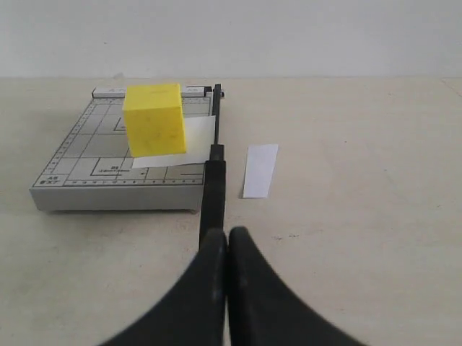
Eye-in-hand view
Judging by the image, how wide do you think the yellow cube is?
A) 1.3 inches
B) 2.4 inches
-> B)
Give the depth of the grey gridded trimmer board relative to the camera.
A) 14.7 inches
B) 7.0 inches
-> A)
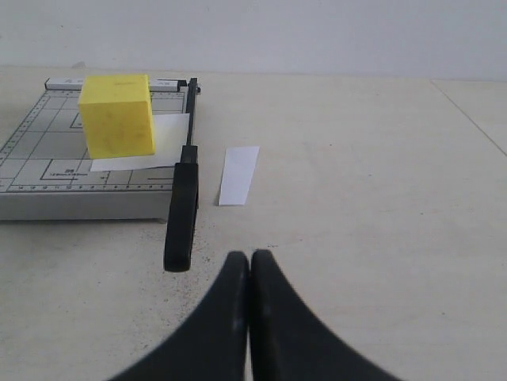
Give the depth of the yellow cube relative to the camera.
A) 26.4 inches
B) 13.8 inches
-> B)
